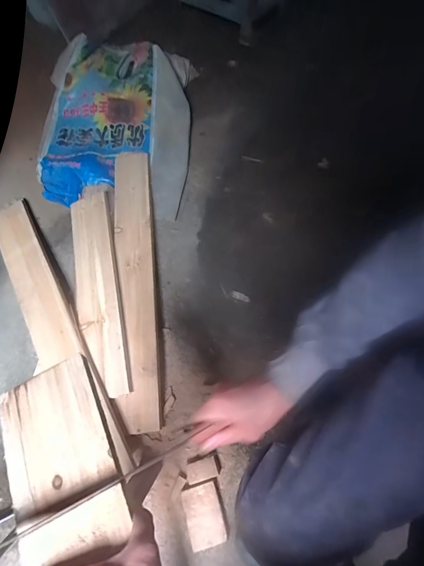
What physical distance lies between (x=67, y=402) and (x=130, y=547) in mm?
181

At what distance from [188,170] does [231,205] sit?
0.204m

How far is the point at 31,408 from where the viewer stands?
0.413 metres

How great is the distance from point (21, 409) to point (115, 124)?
42.26 inches

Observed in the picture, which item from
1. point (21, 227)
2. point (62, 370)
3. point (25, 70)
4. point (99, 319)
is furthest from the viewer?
point (25, 70)

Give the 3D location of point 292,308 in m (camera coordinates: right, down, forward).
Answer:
(0.235, 0.075, 0.915)

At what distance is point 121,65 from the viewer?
1279mm

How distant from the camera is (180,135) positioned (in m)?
1.127

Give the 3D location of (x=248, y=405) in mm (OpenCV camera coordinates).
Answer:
(45, 153, 392)

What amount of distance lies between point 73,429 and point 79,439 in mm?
16

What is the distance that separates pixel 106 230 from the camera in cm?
99.9

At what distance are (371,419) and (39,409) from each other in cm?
41.9

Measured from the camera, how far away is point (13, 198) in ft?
3.580

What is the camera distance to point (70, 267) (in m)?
0.983

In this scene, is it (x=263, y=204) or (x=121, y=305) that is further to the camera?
(x=263, y=204)

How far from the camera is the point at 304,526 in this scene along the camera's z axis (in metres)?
0.318

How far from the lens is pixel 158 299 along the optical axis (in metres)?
0.948

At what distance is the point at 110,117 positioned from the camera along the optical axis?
116.0cm

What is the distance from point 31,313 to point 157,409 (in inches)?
18.29

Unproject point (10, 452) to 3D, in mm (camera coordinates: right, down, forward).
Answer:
(-251, 211, 390)

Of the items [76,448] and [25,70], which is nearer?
[76,448]

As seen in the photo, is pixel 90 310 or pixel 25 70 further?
pixel 25 70

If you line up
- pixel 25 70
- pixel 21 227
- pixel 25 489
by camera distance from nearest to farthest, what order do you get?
pixel 25 489
pixel 21 227
pixel 25 70
